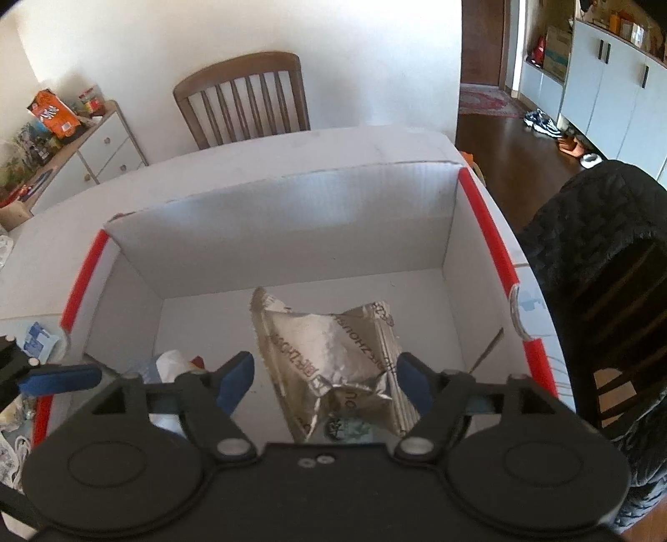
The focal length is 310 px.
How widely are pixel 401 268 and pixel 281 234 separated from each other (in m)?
0.10

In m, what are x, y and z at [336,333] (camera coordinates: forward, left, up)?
(0.139, -0.004, -0.022)

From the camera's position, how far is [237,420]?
0.21 metres

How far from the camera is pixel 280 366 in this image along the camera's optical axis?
13.0 cm

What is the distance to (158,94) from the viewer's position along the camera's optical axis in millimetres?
869

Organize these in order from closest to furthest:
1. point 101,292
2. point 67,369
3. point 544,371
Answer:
point 544,371, point 67,369, point 101,292

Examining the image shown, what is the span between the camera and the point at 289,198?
198 mm

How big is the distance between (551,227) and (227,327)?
21.73 inches

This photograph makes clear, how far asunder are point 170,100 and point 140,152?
28.4 cm

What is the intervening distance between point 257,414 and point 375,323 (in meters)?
0.13

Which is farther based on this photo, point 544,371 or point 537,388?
point 544,371

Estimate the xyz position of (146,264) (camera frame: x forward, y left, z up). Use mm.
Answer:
(239, 160, 17)

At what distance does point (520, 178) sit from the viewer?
1430mm

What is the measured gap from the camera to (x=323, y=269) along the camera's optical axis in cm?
25.8

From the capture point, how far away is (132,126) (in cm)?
95.5

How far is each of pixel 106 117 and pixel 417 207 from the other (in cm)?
120.9

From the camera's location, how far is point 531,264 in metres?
0.50

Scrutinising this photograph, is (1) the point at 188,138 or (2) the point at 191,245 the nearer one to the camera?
(2) the point at 191,245

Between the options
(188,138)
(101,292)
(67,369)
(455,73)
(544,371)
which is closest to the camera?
(544,371)

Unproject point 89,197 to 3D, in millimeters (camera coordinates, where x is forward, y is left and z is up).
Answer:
(466, 476, 173)

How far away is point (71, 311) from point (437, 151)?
431mm

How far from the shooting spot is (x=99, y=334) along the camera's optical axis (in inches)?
7.22

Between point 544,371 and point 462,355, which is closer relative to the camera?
point 544,371
